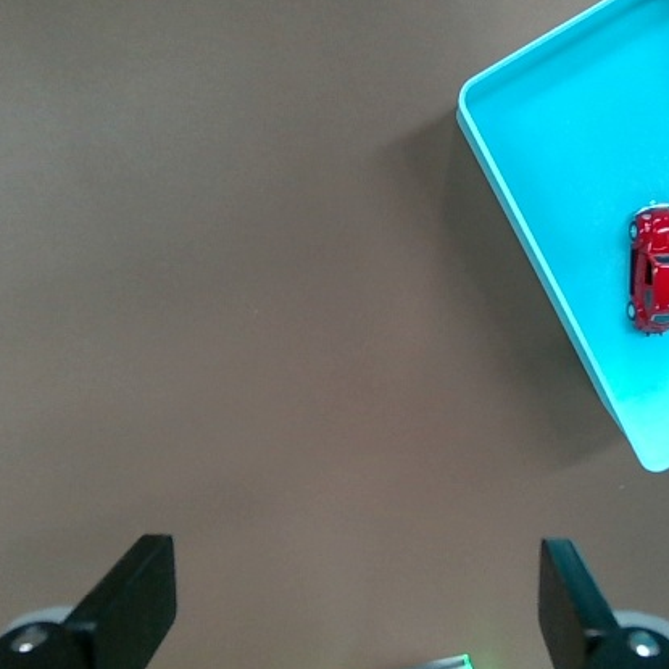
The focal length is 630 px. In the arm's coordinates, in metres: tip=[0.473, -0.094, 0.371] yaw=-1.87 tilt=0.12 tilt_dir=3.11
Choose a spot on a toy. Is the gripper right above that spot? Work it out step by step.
Toy: pixel (660, 228)
Spot straight below the gripper: (372, 297)
Gap right in the image ≈ 0.234 m
Gap up in the image ≈ 0.054 m
Image right, in the arm's axes = (cos(yaw), sin(yaw)) = (cos(-1.87), sin(-1.87)) = (-0.295, -0.956)
Image up, in the arm's axes = (-sin(yaw), cos(yaw)) = (0.956, -0.295)
Move = gap right × image right + gap up × image up = 0.234 × (-0.295, -0.956) + 0.054 × (0.956, -0.295) = (-0.017, -0.240) m
Goal = tip + move = (0.473, -0.094) + (-0.017, -0.240) = (0.456, -0.334) m
Distance to move = √((-0.017)² + (-0.240)²) = 0.241 m
Lined up (within 0.02 m)? 0.241 ≥ 0.02, so no
